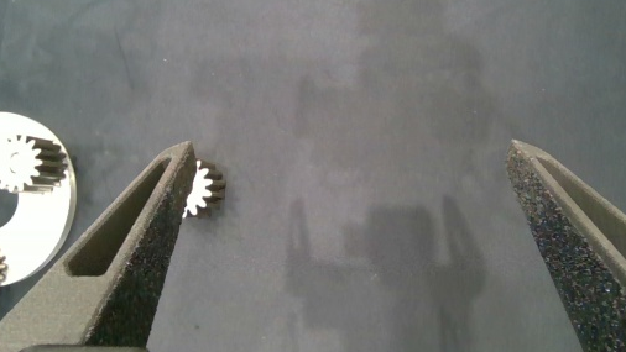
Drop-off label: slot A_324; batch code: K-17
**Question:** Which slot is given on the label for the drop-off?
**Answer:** The drop-off slot is A_324.

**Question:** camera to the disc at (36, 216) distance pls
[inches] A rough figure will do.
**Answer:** 12

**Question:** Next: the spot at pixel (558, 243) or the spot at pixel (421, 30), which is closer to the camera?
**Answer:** spot at pixel (558, 243)

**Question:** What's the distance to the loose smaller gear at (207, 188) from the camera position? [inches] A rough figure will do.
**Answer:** 11

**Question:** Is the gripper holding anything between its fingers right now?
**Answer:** No, it isn't holding anything

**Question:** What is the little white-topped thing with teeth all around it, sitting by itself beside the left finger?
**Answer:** A small gear

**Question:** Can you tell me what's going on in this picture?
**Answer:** An open gripper is above a dark grey surface with shadows on it, with a small toothed gear near its left finger and a pale round plate carrying gears at the left edge.

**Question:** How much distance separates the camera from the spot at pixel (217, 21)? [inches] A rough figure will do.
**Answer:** 12

